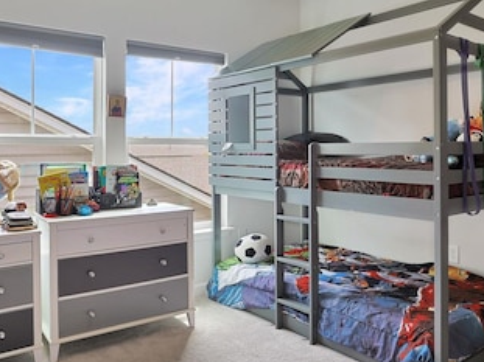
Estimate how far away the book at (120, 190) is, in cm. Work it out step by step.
Opposite edges: (93, 187), (140, 187)
Actual size ≈ 30.1 cm
Apparent size = 140 − 93 = 47 px
Focal length ≈ 460 px
Distance from the camera = focal length × actual size / apparent size = 460 × 30.1 / 47 = 294.6 cm
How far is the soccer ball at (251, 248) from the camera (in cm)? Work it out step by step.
Opposite edges: (233, 248), (272, 248)
Actual size ≈ 29.0 cm
Apparent size = 272 − 233 = 39 px
Distance from the camera = focal length × actual size / apparent size = 460 × 29.0 / 39 = 342.1 cm
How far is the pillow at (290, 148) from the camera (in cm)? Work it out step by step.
Opposite edges: (277, 148), (307, 153)
Actual size ≈ 20.6 cm
Apparent size = √((307 − 277)² + (153 − 148)²) = 30 px
Distance from the camera = focal length × actual size / apparent size = 460 × 20.6 / 30 = 315.9 cm
